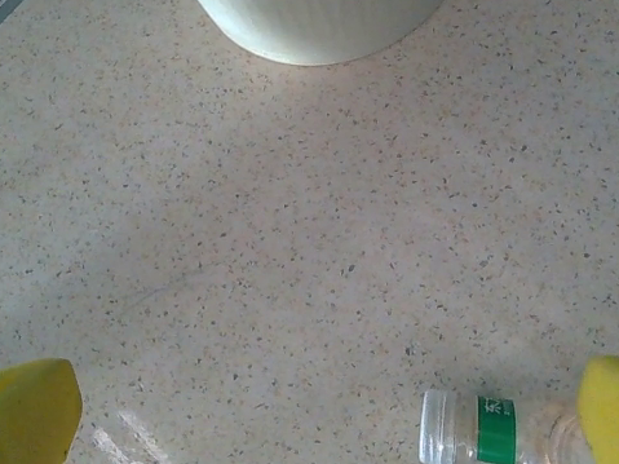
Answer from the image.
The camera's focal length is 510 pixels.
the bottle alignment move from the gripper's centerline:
right by 0.11 m, down by 0.16 m
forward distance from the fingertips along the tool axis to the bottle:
0.11 m
